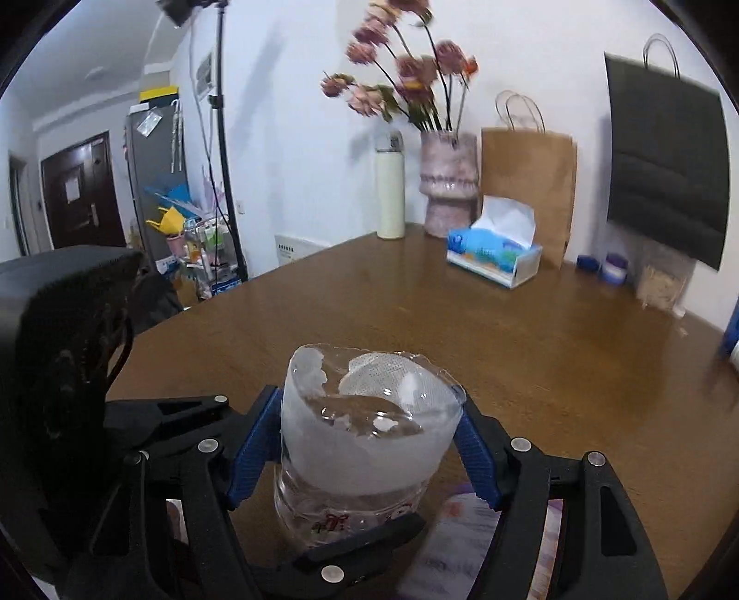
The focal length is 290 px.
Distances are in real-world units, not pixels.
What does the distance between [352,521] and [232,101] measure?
5.817 ft

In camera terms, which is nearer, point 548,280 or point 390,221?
point 548,280

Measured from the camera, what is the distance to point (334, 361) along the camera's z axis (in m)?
0.113

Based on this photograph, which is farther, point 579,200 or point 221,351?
point 579,200

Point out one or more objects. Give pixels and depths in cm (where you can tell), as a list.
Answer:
- brown table (531, 333): 29.0 cm
- clear plastic cup (365, 439)
- purple-printed packet (467, 545): 11.5 cm

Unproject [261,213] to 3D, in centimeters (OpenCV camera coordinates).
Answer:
(-52.9, -51.4, 131.5)

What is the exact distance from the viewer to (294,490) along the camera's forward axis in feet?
0.291

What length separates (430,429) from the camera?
3.36 inches

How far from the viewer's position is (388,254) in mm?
517

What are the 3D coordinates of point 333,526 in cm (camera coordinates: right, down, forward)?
(-1.2, 7.9, 8.4)

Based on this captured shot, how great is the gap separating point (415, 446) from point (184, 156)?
2888 mm

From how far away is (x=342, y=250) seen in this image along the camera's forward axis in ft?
1.786

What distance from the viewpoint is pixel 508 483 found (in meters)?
0.061

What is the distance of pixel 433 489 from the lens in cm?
15.6

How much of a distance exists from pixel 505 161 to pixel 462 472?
0.564 meters

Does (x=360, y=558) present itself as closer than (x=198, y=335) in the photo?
Yes

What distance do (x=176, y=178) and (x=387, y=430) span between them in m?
2.861

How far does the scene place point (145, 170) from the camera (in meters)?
1.743
